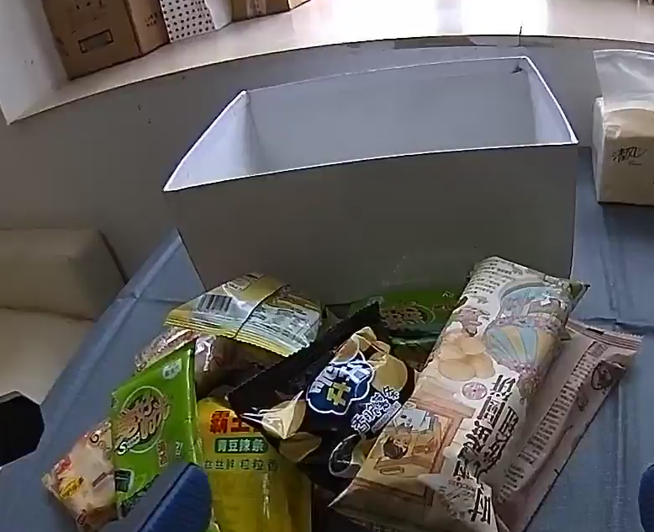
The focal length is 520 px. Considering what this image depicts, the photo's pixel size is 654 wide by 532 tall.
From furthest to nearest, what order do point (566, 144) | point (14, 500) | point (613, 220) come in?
point (613, 220), point (14, 500), point (566, 144)

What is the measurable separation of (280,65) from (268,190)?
0.333 metres

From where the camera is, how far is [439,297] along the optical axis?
36.4 cm

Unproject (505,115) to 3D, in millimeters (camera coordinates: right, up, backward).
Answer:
(172, 153, -479)

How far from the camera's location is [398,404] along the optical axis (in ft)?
0.847

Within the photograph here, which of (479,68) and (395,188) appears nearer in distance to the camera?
(395,188)

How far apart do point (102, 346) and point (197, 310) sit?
0.544ft

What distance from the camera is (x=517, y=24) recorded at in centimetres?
52.9

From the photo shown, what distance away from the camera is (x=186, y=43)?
33.67 inches

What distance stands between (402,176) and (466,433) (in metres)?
0.177

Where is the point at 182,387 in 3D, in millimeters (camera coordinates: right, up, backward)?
(-88, -70, -296)

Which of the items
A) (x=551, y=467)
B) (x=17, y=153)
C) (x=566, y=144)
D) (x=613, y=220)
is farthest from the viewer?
(x=17, y=153)

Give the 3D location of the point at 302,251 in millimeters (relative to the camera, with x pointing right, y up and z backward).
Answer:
(-18, 11, -375)

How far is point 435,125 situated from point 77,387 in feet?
1.369

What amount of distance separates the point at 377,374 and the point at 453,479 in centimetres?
8.2

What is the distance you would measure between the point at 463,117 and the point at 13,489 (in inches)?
20.78

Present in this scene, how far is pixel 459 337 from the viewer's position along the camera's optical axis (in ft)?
0.824

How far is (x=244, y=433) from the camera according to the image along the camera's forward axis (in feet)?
0.900

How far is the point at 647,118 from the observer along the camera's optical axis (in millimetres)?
386

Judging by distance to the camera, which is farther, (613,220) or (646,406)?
(613,220)

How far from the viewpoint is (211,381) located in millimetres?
356

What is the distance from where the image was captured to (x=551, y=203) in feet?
1.047
